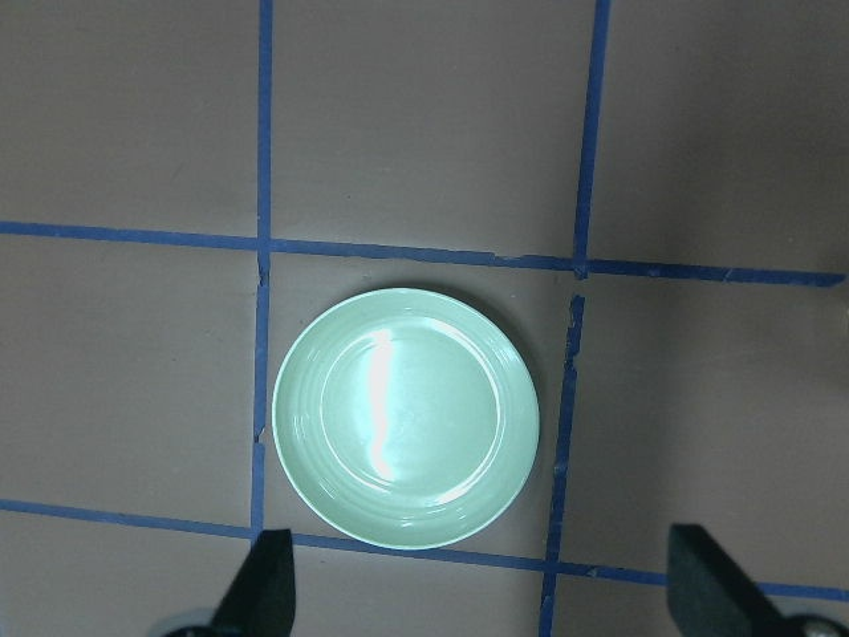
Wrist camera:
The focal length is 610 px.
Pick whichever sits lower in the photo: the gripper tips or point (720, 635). point (720, 635)
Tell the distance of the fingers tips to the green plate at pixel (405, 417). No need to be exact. 32 centimetres
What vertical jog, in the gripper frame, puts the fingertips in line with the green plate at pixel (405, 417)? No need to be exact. 5 centimetres down
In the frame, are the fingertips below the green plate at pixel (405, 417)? yes
